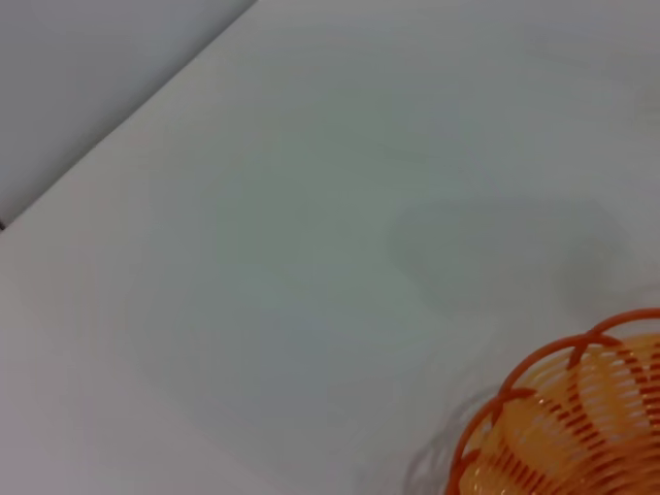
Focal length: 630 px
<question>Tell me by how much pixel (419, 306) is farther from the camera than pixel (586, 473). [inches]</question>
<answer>Close to 2.3 inches.</answer>
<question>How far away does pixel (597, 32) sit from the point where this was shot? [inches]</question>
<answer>Close to 14.6 inches.</answer>
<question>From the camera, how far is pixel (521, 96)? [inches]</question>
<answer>Pixel (521, 96) sits about 13.5 inches away.</answer>
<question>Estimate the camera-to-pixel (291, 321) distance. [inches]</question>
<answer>10.7 inches or so.</answer>
